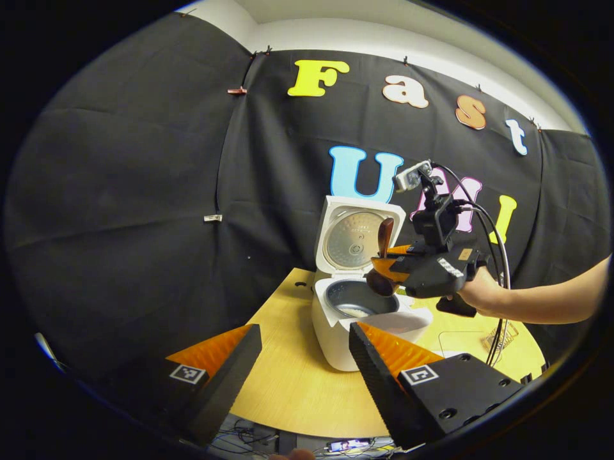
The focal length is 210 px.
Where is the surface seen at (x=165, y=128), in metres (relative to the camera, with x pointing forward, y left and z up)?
(0.506, 0.495, 0.410)

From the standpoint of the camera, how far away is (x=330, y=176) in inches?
33.47

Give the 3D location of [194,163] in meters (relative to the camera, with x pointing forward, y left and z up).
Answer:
(0.698, 0.451, 0.307)

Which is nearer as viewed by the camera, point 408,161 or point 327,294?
point 327,294

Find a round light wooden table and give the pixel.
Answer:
(288,389)

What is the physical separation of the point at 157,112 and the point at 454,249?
0.899 metres

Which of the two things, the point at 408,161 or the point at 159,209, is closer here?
the point at 159,209

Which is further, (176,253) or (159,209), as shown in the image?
(176,253)

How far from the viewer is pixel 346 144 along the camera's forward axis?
2.652ft

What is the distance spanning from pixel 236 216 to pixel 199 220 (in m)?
0.182

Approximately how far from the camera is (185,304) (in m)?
0.748

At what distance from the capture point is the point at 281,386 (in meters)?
0.312

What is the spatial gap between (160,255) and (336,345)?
26.88 inches

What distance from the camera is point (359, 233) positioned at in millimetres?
529

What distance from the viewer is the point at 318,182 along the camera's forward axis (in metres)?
0.875

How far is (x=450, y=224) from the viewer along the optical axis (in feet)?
0.816

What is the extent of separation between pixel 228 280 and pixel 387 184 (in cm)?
93.2

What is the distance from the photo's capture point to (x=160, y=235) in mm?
609

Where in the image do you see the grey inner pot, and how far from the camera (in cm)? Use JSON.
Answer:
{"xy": [360, 300], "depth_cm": 56.8}

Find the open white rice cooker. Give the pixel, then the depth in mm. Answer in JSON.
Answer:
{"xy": [340, 331], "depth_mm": 335}
